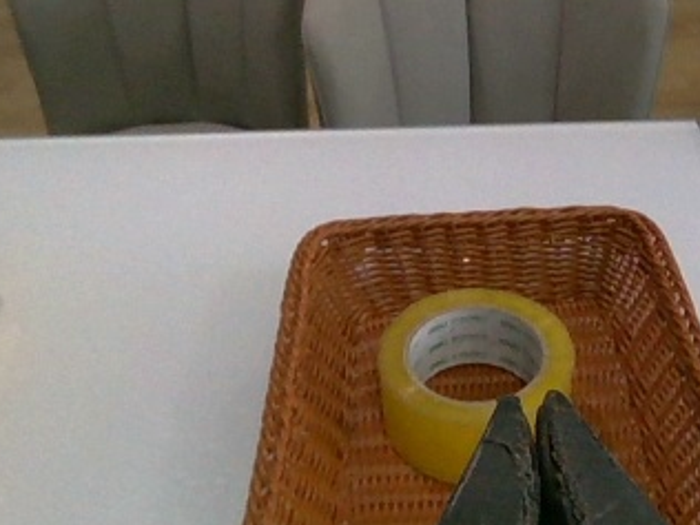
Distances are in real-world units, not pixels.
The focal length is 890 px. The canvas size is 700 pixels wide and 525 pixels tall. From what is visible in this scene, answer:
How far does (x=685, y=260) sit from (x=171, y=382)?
391 mm

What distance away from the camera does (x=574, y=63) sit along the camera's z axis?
1077 millimetres

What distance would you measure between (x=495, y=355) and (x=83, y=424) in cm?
26.4

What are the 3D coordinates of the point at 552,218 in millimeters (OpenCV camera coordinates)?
(139, -30, 592)

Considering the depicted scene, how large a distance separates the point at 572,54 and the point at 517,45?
2.80 inches

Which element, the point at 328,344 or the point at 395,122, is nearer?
the point at 328,344

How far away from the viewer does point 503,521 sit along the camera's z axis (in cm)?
7.6

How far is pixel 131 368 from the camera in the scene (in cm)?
62.4

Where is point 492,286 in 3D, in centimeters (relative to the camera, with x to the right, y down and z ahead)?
(10.0, 1.7, 60.8)

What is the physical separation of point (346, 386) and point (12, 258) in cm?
33.7

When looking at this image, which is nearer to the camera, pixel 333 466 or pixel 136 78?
pixel 333 466

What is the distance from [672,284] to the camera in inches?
20.50

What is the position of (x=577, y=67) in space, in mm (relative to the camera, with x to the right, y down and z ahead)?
(286, -246, 1077)

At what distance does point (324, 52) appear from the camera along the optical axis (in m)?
1.046

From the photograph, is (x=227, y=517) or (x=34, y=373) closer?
(x=227, y=517)

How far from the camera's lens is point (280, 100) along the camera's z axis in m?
1.400

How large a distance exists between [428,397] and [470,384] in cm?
8.3

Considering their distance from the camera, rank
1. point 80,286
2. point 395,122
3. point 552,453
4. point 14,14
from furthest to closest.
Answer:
point 14,14 > point 395,122 > point 80,286 > point 552,453

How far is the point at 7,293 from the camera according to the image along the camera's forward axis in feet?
2.320

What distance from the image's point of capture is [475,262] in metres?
0.607

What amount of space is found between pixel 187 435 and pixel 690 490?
0.302 metres

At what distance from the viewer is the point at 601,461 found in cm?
8.4

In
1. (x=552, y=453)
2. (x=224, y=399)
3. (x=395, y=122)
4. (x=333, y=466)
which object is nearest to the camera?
(x=552, y=453)
